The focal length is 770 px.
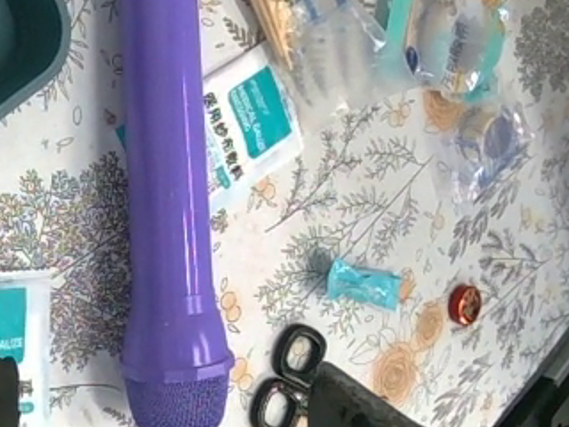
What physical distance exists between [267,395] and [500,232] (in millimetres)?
224

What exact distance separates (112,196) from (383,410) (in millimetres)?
233

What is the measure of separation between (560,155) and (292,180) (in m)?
0.27

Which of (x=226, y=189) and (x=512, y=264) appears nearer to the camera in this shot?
(x=226, y=189)

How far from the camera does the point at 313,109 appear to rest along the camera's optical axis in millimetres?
406

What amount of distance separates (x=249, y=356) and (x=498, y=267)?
0.23m

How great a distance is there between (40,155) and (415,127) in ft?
0.79

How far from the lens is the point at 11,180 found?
11.54 inches

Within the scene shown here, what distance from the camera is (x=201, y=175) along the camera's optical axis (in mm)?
317

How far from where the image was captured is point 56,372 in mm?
312

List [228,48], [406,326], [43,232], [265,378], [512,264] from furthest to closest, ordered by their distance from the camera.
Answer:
[512,264] > [406,326] > [265,378] > [228,48] > [43,232]

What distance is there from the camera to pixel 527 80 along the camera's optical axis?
1.781ft

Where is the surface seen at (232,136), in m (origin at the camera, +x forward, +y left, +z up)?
(0.366, 0.026, 0.036)

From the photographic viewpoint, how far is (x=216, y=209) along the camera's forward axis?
14.30 inches

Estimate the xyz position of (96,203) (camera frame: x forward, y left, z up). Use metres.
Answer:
(0.321, 0.081, 0.004)

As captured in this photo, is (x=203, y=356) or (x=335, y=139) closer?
(x=203, y=356)

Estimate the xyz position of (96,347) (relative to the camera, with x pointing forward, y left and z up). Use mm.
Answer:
(326, 83, -59)

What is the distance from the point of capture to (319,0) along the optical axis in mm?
384

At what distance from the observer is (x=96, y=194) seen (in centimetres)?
32.0

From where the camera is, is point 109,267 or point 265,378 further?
point 265,378

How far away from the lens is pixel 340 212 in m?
0.43

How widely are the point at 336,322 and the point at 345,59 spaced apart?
142 mm

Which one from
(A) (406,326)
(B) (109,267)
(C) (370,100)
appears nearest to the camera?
(B) (109,267)
